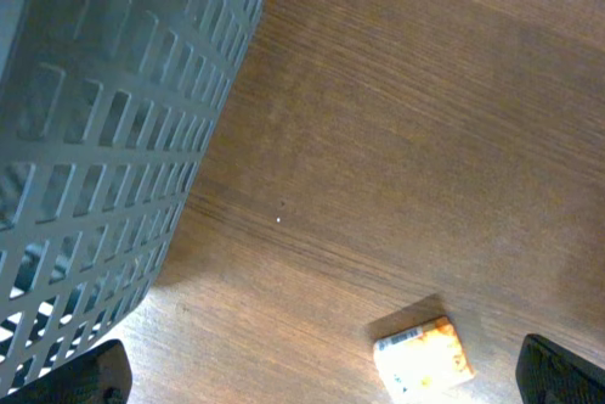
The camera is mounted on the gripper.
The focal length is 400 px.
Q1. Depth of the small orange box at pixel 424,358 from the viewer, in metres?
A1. It's about 0.349 metres away.

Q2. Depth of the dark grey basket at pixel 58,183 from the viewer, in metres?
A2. It's about 0.164 metres away.

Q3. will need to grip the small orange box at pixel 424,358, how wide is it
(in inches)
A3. 3.1 inches or so.

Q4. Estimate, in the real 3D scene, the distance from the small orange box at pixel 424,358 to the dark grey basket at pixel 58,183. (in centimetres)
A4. Close to 30.5 centimetres.

